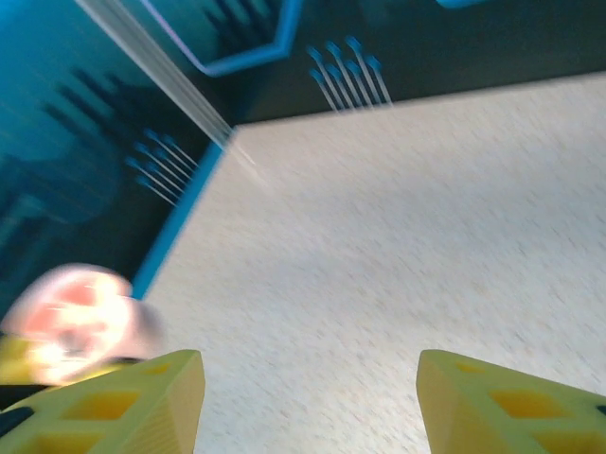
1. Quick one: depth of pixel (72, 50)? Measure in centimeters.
About 65 cm.
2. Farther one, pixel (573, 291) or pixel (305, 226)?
Pixel (305, 226).
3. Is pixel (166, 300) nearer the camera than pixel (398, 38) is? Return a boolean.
False
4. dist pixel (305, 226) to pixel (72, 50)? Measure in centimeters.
About 52 cm.
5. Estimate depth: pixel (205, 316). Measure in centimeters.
About 59 cm.
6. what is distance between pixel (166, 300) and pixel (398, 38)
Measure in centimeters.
About 57 cm.
